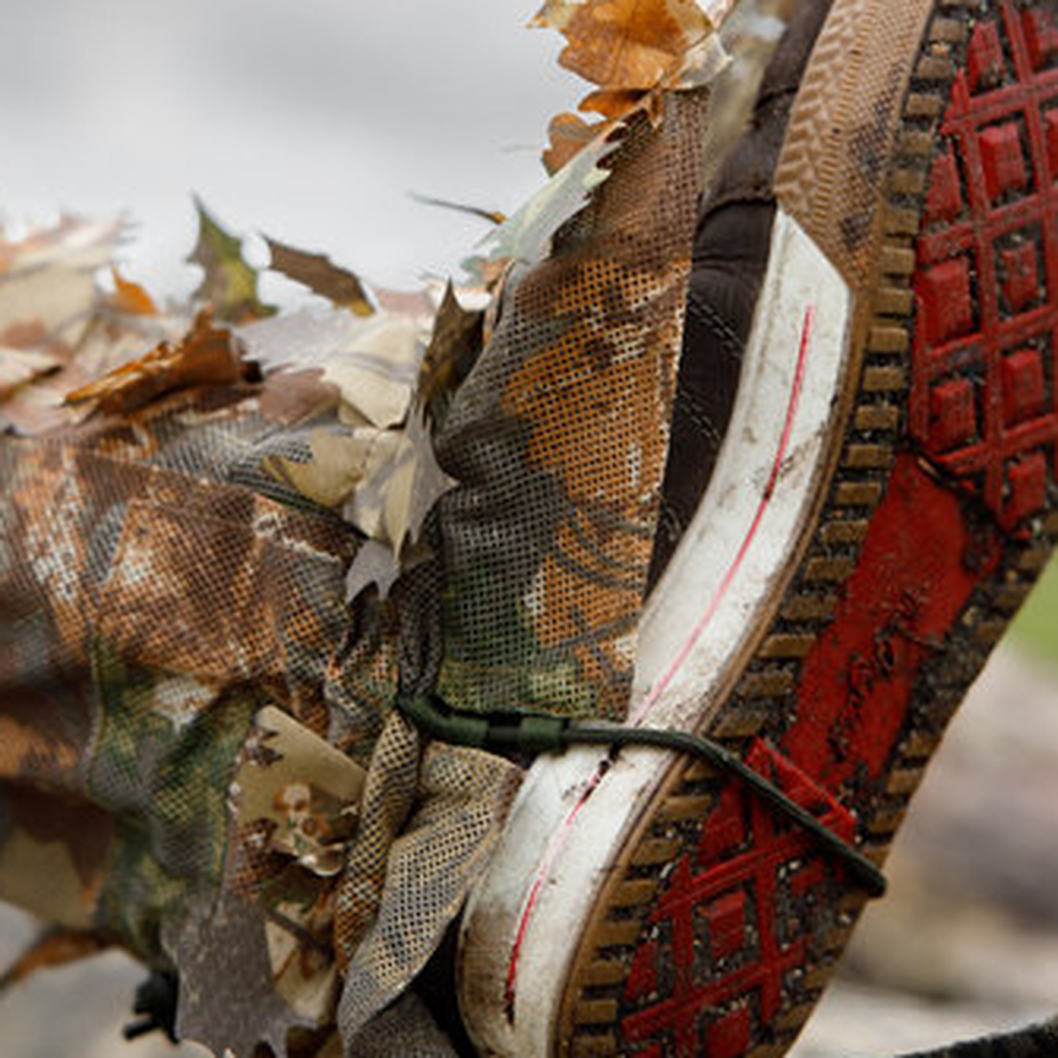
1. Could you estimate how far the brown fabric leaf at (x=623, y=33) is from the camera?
25.6 inches
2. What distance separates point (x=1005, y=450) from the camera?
26.8 inches
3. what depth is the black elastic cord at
25.6 inches
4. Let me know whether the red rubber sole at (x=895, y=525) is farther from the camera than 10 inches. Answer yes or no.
Yes
